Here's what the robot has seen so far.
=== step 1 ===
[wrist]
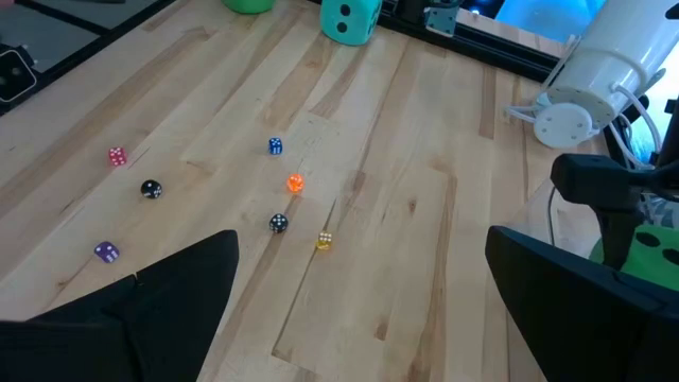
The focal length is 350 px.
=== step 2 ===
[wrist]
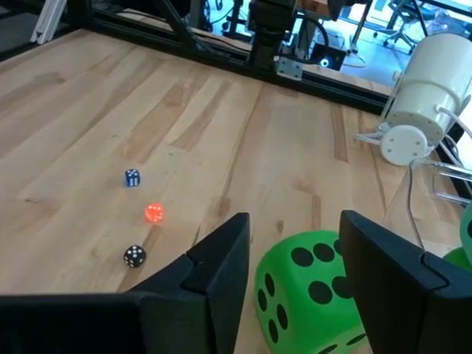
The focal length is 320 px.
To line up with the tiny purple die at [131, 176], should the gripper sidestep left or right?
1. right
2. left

2.

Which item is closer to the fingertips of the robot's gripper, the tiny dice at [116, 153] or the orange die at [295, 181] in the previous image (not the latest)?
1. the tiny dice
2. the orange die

2.

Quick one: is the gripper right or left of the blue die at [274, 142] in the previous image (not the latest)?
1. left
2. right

2.

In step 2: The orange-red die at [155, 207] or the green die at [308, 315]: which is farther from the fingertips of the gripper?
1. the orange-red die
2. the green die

1.

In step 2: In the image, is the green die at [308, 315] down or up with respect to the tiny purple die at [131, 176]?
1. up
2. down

2.

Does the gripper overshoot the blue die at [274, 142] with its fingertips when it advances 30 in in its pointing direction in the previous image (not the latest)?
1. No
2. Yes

2.

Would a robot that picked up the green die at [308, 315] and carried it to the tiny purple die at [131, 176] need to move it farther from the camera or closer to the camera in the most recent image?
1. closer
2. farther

2.

